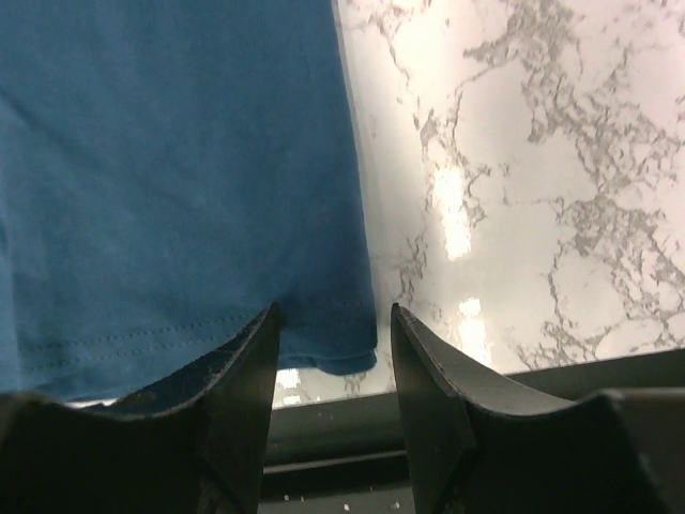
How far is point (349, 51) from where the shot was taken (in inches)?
5.40

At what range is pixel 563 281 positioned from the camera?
0.15 meters

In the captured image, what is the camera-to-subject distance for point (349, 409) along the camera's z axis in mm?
162

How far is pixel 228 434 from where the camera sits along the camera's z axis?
8.0 cm

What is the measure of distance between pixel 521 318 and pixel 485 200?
0.146 feet

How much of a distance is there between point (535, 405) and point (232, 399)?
5.5 cm

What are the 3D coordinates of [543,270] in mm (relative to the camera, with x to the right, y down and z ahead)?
(71, 4, 145)

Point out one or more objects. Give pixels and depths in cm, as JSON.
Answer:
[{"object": "hem", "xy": [321, 343], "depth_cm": 14.9}]

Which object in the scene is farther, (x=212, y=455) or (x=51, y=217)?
(x=51, y=217)

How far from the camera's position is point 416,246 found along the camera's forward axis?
0.485 ft

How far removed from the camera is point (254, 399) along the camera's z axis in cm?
10.2

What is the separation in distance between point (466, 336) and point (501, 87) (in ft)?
0.28

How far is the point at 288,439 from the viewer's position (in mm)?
168

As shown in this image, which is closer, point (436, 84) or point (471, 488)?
point (471, 488)

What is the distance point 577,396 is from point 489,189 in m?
0.08

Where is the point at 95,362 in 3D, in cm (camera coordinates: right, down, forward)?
(-8.5, 3.6, 14.5)

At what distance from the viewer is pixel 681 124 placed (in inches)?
5.22
